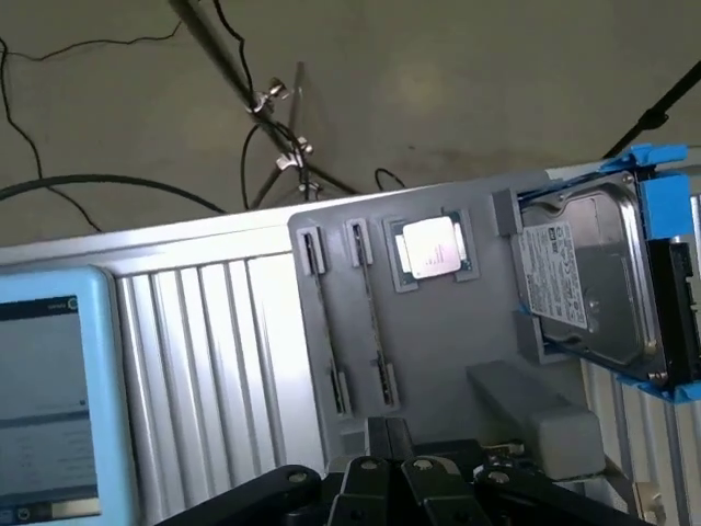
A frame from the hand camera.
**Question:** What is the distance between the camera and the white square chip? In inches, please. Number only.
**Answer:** 12.7

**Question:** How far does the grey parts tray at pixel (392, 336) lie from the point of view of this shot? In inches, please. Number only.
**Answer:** 13.3

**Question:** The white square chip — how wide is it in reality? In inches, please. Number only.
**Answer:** 1.5

